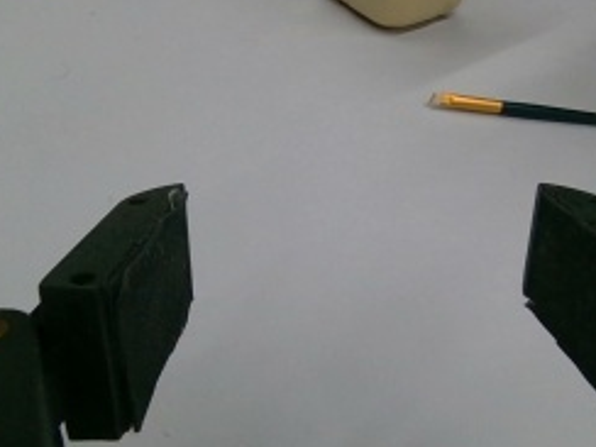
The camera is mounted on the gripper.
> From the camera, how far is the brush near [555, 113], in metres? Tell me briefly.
The camera is separated from the brush near [555, 113] by 0.302 metres.
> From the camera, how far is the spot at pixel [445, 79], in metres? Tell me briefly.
The camera is separated from the spot at pixel [445, 79] by 0.326 metres.
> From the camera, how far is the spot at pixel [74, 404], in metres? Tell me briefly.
The camera is separated from the spot at pixel [74, 404] by 0.078 metres.
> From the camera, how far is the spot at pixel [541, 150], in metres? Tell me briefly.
The camera is separated from the spot at pixel [541, 150] by 0.285 metres.
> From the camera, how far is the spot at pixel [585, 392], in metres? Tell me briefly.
The camera is separated from the spot at pixel [585, 392] by 0.188 metres.
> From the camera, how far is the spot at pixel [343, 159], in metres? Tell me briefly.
The camera is separated from the spot at pixel [343, 159] by 0.265 metres.
